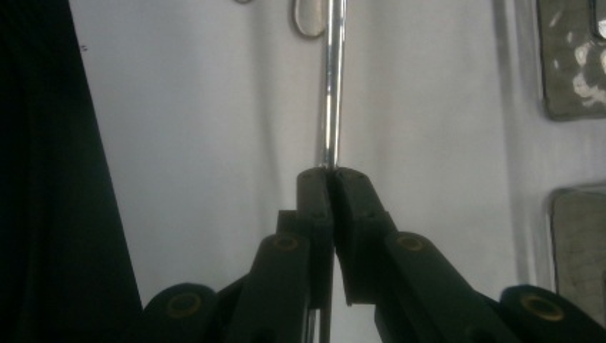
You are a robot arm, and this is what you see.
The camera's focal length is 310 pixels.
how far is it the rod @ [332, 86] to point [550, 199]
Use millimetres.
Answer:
149 millimetres
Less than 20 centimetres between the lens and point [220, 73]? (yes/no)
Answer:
yes
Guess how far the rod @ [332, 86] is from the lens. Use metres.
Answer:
0.165 metres
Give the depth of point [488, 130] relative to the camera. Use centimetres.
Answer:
17.7 centimetres
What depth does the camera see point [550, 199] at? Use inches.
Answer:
7.3 inches
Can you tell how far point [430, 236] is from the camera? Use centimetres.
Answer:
18.0 centimetres
